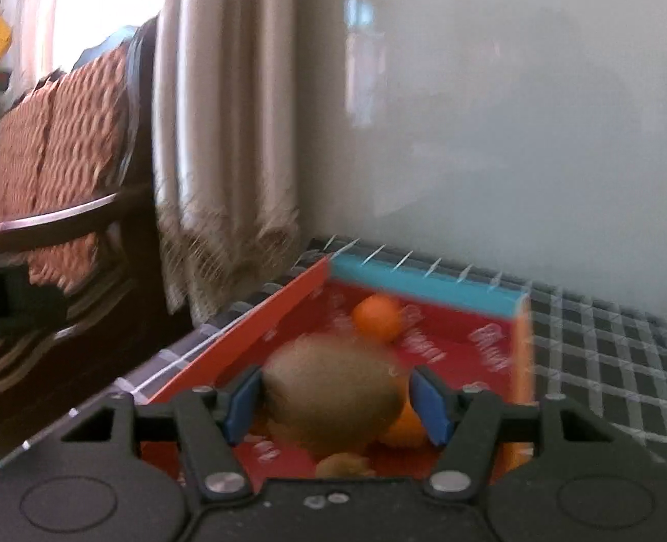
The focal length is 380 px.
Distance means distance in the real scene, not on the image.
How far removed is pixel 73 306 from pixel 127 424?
2.017 feet

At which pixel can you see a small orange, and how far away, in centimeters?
(377,317), 28.6 centimeters

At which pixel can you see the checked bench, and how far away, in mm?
(630,370), 263 mm

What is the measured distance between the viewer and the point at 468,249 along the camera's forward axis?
0.48 m

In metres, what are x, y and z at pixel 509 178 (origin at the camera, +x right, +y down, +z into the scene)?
(0.215, -0.115, 0.426)

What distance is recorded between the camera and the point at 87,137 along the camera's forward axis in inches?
23.83

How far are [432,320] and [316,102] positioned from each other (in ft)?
1.26

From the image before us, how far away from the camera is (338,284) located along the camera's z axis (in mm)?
327

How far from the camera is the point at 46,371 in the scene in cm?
48.1

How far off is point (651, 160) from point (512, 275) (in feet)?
0.79

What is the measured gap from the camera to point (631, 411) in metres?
0.22

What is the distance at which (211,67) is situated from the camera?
439 mm

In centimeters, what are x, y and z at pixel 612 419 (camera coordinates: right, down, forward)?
(21.0, 11.0, 21.6)

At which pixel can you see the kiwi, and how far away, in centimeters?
(335,394), 11.8 centimeters

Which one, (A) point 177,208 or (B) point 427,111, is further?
(A) point 177,208

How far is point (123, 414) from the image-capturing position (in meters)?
0.07

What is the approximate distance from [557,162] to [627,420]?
0.30 metres

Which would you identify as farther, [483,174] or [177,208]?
[177,208]

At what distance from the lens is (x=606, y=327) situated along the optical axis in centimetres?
32.8

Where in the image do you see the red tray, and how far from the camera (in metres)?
(466,345), 0.291 metres
